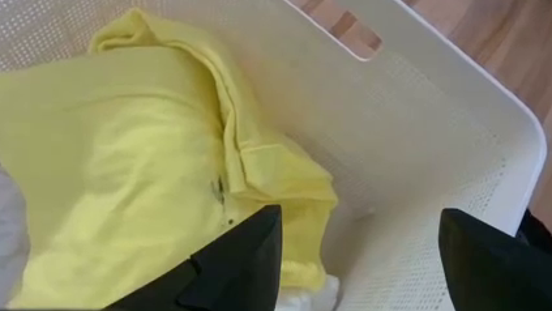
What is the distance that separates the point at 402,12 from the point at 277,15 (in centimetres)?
9.1

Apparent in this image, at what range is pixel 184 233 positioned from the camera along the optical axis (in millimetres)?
231

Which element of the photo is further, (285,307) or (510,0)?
(510,0)

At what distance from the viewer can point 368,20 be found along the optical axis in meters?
0.242

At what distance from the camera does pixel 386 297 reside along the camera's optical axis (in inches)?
10.06

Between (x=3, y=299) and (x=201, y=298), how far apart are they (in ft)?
0.996

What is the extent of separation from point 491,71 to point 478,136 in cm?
33.1

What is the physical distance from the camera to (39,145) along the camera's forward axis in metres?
0.246

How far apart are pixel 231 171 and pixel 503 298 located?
7.99 inches

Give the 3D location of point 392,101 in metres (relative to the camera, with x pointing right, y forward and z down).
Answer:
(0.077, 0.274, -0.036)

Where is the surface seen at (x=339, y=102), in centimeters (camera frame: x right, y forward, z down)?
(4.8, 30.8, -3.9)

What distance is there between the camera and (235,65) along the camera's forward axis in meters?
0.296

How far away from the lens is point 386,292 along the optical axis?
260 millimetres

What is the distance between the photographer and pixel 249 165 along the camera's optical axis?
265 mm

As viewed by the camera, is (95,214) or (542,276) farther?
(95,214)

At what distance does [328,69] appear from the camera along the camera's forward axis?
0.291 meters

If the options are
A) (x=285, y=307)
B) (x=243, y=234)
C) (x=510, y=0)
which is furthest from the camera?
(x=510, y=0)
